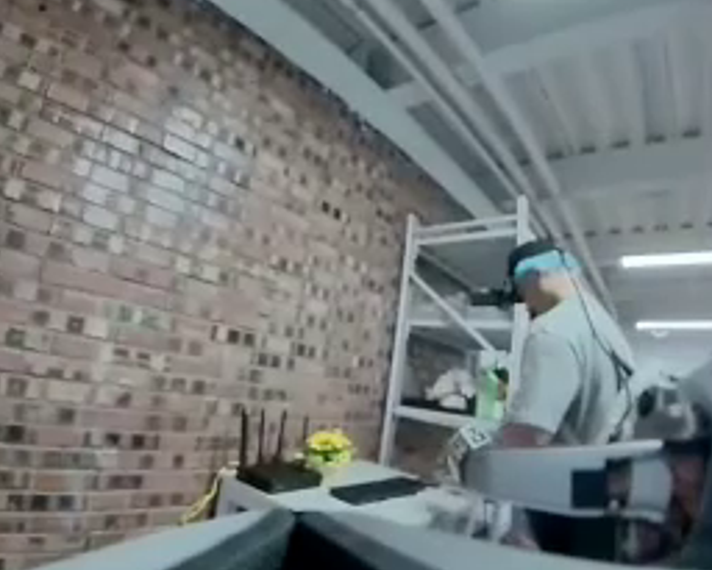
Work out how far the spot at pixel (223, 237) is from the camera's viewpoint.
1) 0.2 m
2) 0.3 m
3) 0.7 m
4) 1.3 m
4)

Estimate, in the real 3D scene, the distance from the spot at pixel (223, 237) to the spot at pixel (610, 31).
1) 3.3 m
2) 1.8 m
2)

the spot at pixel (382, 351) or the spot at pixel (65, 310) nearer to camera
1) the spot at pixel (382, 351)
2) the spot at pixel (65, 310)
2)

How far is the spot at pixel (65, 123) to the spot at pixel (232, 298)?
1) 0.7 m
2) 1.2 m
1)

